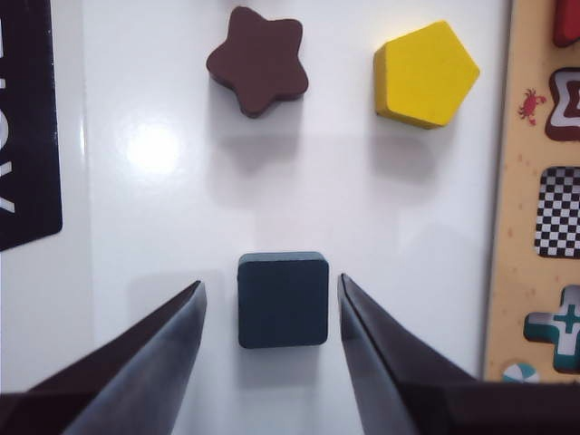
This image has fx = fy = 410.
How long would a straight line from the spot at (347, 247) to the spot at (459, 294) be?
A: 2.0 inches
B: 1.4 inches
C: 2.9 inches
D: 1.0 inches
A
From where this photo was taken, how far away is the cube at pixel (282, 299)?
A: 3.4 inches
B: 6.0 inches
C: 1.1 inches
D: 2.0 inches
B
i need the depth for the spot at (510, 35)
A: 11.3 inches
B: 6.2 inches
C: 3.3 inches
D: 1.8 inches
B
How far back from the lens is the spot at (459, 294)?
A: 22.6 inches
B: 12.4 inches
C: 6.8 inches
D: 41.3 inches
C
